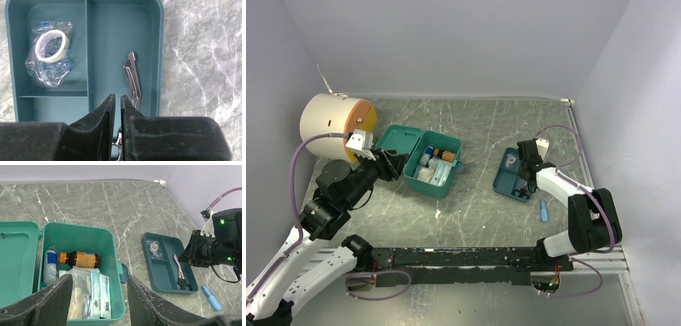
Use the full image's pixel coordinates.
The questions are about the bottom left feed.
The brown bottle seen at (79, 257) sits 47.7 cm from the camera.
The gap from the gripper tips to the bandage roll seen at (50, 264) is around 31.5 cm.
